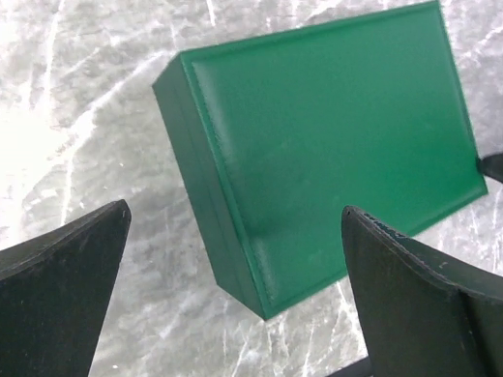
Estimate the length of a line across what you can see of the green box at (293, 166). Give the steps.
True size ≈ 23.5 cm
Edges: (188, 194), (468, 121)
Size in pixels = sqrt((468 - 188)^2 + (194 - 121)^2) = 289 px
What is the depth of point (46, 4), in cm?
26.7
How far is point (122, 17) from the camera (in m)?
0.29
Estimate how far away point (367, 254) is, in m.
0.12
